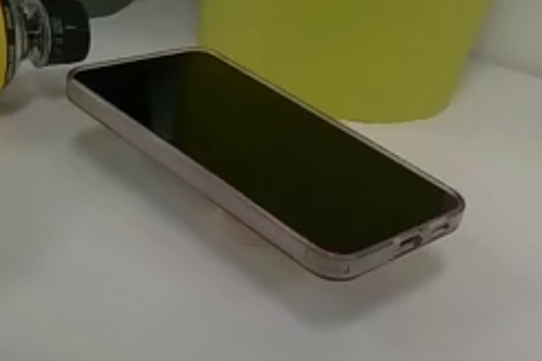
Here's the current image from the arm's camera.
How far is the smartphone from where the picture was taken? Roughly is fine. Depth: 32 centimetres.
